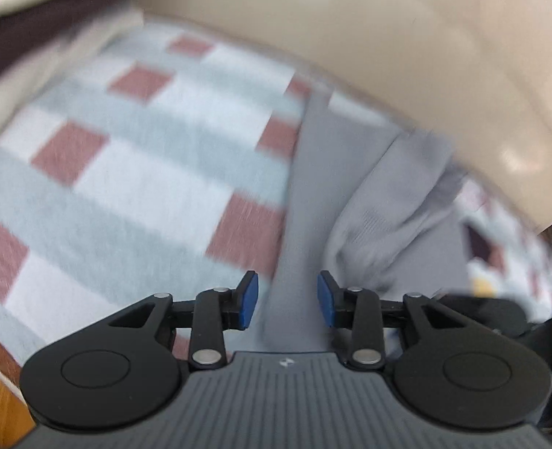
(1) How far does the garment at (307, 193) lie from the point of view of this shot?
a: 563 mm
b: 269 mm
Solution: b
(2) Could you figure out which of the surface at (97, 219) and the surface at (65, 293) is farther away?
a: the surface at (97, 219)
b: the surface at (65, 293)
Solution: a
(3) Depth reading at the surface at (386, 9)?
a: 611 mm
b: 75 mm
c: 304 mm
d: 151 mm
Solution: c
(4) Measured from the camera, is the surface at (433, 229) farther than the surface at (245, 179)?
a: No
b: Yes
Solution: b
